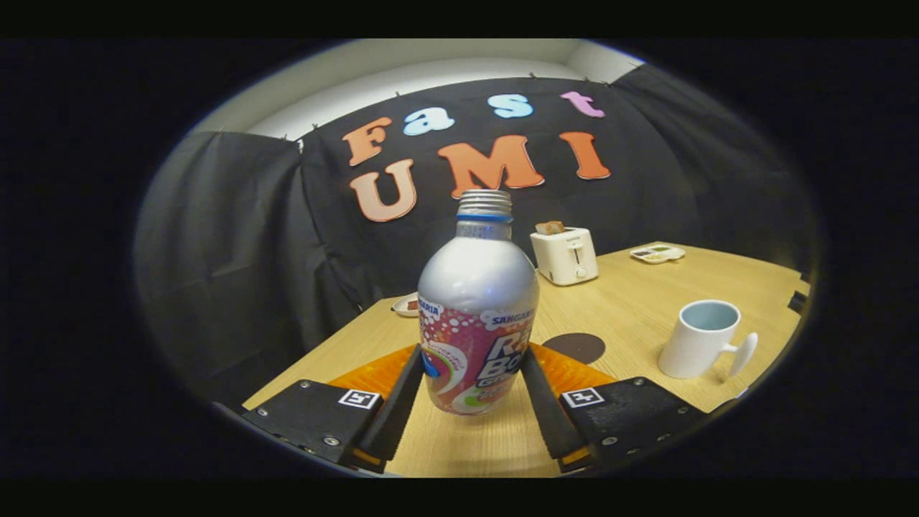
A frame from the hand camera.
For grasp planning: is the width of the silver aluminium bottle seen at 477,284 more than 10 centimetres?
no
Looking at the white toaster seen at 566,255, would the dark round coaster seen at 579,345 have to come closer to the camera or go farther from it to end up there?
farther
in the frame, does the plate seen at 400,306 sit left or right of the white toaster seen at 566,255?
left
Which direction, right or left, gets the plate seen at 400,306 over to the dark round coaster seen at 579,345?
right
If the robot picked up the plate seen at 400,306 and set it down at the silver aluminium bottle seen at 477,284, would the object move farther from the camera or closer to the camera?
closer
